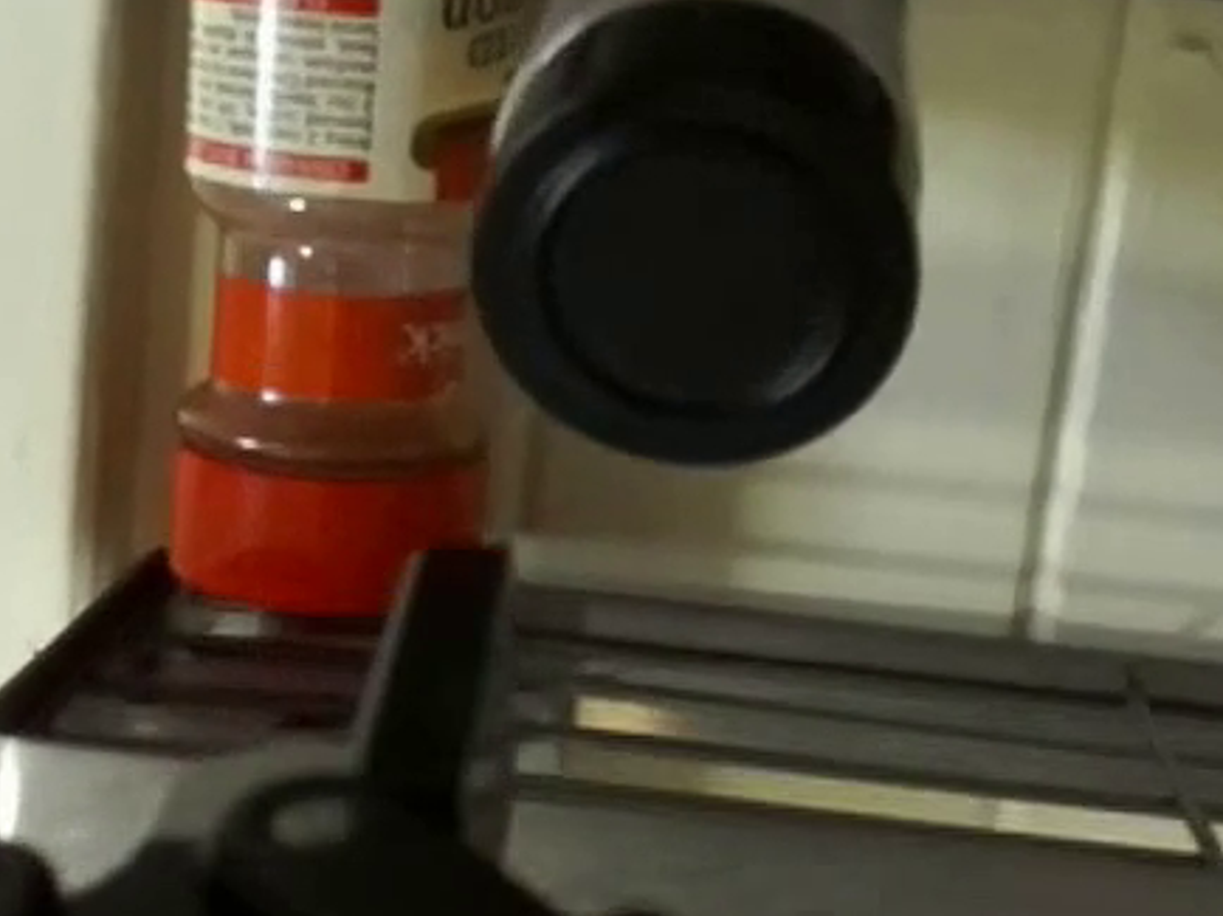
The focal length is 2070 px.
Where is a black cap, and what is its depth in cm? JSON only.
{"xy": [697, 212], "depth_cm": 19.4}
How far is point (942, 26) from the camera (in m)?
0.305
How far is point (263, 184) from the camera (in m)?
0.265
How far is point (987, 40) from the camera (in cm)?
30.5
